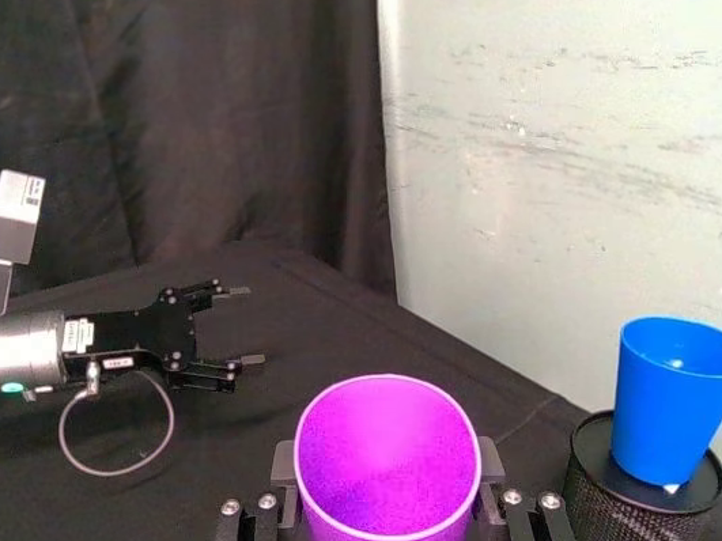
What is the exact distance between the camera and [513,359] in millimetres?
950

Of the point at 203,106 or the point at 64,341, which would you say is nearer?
the point at 64,341

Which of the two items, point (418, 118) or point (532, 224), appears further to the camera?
point (418, 118)

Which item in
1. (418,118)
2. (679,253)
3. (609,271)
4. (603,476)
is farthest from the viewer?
(418,118)

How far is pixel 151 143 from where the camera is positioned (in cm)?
80.5

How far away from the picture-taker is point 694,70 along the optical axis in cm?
60.2

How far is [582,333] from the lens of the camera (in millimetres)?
815

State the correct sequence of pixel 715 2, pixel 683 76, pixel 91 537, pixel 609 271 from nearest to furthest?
pixel 91 537 < pixel 715 2 < pixel 683 76 < pixel 609 271

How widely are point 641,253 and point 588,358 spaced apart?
192mm

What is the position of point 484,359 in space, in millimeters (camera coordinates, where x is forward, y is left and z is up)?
(587, -135, -98)

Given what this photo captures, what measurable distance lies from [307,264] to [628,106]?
47.9cm

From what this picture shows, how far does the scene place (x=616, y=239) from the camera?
72.9 centimetres

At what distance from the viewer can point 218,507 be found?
1.327ft

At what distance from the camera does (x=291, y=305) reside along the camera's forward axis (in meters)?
0.707

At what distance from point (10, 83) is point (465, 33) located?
64.9 cm

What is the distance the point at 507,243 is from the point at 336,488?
2.529 ft

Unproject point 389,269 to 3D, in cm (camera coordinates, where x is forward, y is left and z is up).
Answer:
(106.9, -5.6, 0.1)

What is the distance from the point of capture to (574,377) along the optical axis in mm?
849

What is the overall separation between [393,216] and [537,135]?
39.1 centimetres

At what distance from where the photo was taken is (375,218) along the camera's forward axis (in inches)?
40.80

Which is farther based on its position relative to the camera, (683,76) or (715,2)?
(683,76)

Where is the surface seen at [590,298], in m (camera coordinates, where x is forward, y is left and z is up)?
(0.787, -0.335, -0.041)

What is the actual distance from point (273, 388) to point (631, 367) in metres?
0.354
